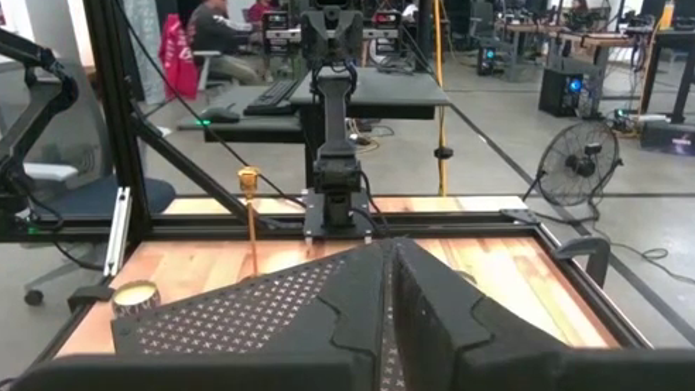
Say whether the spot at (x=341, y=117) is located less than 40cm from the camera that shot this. no
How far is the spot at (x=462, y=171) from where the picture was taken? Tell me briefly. Maybe 348cm.
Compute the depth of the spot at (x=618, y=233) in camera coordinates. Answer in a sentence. I'd say 258cm.
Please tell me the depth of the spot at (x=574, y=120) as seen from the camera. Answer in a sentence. The camera is 466cm from the spot at (x=574, y=120).
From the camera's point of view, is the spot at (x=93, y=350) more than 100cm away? no
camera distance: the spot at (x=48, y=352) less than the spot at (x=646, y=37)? yes
